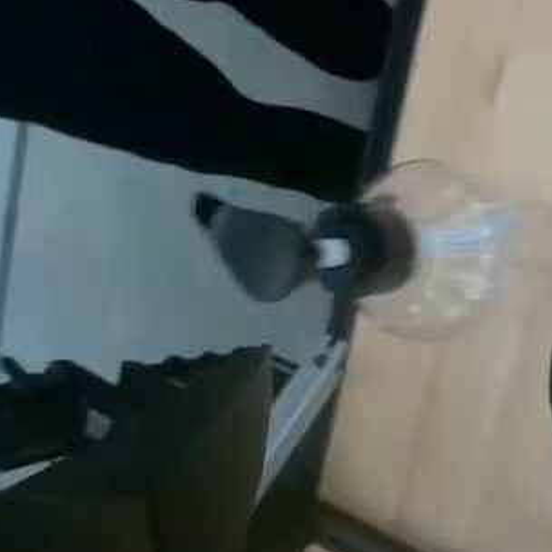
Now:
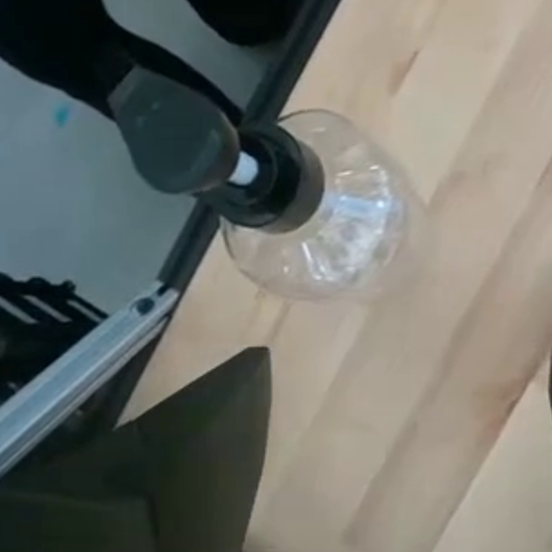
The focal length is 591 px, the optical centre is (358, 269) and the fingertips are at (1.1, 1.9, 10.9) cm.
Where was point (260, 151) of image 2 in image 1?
[347, 231]
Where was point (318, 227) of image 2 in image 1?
[429, 273]
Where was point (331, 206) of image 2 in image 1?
[432, 251]
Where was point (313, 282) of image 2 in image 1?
[448, 319]
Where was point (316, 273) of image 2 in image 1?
[447, 310]
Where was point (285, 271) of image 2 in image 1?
[414, 319]
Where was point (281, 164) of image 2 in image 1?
[363, 241]
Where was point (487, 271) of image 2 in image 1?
out of view
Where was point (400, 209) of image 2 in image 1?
[507, 228]
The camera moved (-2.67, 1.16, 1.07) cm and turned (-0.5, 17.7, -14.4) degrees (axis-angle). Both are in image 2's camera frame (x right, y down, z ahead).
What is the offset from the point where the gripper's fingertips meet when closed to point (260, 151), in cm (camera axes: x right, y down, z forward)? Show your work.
Same point in image 1: (347, 231)
Lens distortion: small
Corrected for the turn = (347, 231) rotated by (0.5, -17.7, 14.4) degrees = (171, 198)
Shift in x = 171 - 260 = -89 px
Pixels from centre = 171 - 358 = -187 px
Depth = (focal length × move right - pixels from centre × move ahead) / shift = (591 × (-2.67) - (-187) × 1.07) / (-89) = (-1577.97 - (-200.09)) / (-89) = -1377.88 / (-89) = 15.5 cm
Right of the camera = (x - centre x) × depth / focal length = (260 - 358) × 15.5 / 591 = -2.6 cm
Down from the camera = (y - centre y) × depth / focal length = (151 - 269) × 15.5 / 591 = -3.1 cm
Offset = (right, down, depth) - fingertips = (-2.6, -3.1, 15.5) - (1.1, 1.9, 10.9) = (-3.7, -5.0, 4.6) cm
If I closed now, would that point be between the fingertips? no
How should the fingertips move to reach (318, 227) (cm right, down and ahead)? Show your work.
Same point in image 1: (429, 273)
Lens distortion: small
Corrected for the turn = (429, 273) rotated by (0.5, -17.7, 14.4) degrees = (244, 262)
Shift in x = 244 - 318 = -74 px
Pixels from centre = 244 - 358 = -114 px
Depth = (focal length × move right - pixels from centre × move ahead) / shift = (591 × (-2.67) - (-114) × 1.07) / (-74) = (-1577.97 - (-121.98)) / (-74) = -1455.99 / (-74) = 19.7 cm
Right of the camera = (x - centre x) × depth / focal length = (318 - 358) × 19.7 / 591 = -1.3 cm
Down from the camera = (y - centre y) × depth / focal length = (227 - 269) × 19.7 / 591 = -1.4 cm
Offset = (right, down, depth) - fingertips = (-1.3, -1.4, 19.7) - (1.1, 1.9, 10.9) = (-2.4, -3.3, 8.8) cm
If I closed now, would that point be between the fingertips? no
